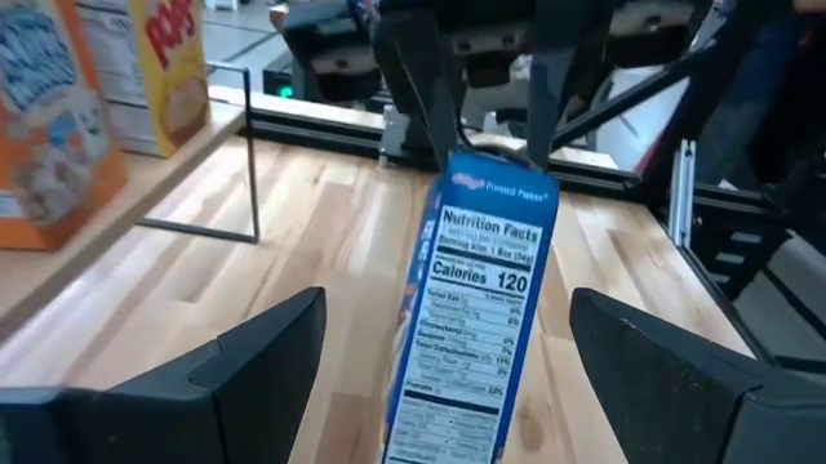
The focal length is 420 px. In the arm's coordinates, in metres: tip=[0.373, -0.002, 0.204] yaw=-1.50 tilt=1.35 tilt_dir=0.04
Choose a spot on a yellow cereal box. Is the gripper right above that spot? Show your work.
Yellow cereal box: at (142, 31)
Spot straight below the gripper: (418, 447)
Gap right in the picture ≈ -0.167 m
Gap up in the picture ≈ 0.171 m
Picture right, in the arm's axes = (cos(yaw), sin(yaw)) = (cos(-1.50), sin(-1.50)) = (0.071, -0.997)
Picture up, in the arm's axes = (-sin(yaw), cos(yaw)) = (0.997, 0.071)
Move = gap right × picture right + gap up × picture up = -0.167 × (0.071, -0.997) + 0.171 × (0.997, 0.071) = (0.159, 0.179) m
Goal = tip + move = (0.373, -0.002) + (0.159, 0.179) = (0.532, 0.177) m
Length of the move = √(0.159² + 0.179²) = 0.239 m
Lined up (within 0.02 m)? 0.239 ≥ 0.02, so no
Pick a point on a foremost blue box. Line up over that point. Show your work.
Foremost blue box: at (488, 218)
Spot straight below the gripper: (418, 447)
Gap right in the picture ≈ 0.015 m
Gap up in the picture ≈ 0.046 m
Picture right, in the arm's axes = (cos(yaw), sin(yaw)) = (cos(-1.50), sin(-1.50)) = (0.071, -0.997)
Picture up, in the arm's axes = (-sin(yaw), cos(yaw)) = (0.997, 0.071)
Move = gap right × picture right + gap up × picture up = 0.015 × (0.071, -0.997) + 0.046 × (0.997, 0.071) = (0.047, -0.012) m
Goal = tip + move = (0.373, -0.002) + (0.047, -0.012) = (0.420, -0.014) m
Length of the move = √(0.047² + (-0.012)²) = 0.049 m
Lined up before moving (within 0.02 m)? 0.049 ≥ 0.02, so no
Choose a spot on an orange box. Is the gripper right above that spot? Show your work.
Orange box: at (61, 156)
Spot straight below the gripper: (418, 447)
Gap right in the picture ≈ -0.171 m
Gap up in the picture ≈ 0.095 m
Picture right, in the arm's axes = (cos(yaw), sin(yaw)) = (cos(-1.50), sin(-1.50)) = (0.071, -0.997)
Picture up, in the arm's axes = (-sin(yaw), cos(yaw)) = (0.997, 0.071)
Move = gap right × picture right + gap up × picture up = -0.171 × (0.071, -0.997) + 0.095 × (0.997, 0.071) = (0.083, 0.177) m
Goal = tip + move = (0.373, -0.002) + (0.083, 0.177) = (0.456, 0.175) m
Length of the move = √(0.083² + 0.177²) = 0.195 m
Lined up (within 0.02 m)? 0.195 ≥ 0.02, so no
